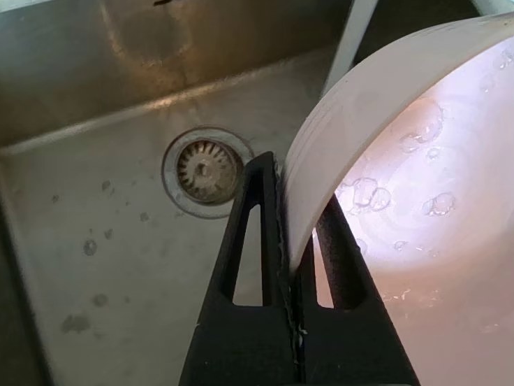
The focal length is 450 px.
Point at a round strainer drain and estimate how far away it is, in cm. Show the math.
Position in the image: (208, 154)
Edge pixels: (185, 211), (219, 128)
Span in pixels = sqrt((219 - 185)^2 + (211 - 128)^2) = 90 px
Physical span ≈ 11.7 cm
Depth = focal length * physical span / span in pixels = 450 * 11.7 / 90 = 58.5 cm
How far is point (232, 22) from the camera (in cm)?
50.6
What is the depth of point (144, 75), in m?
0.530
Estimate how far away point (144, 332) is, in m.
0.499
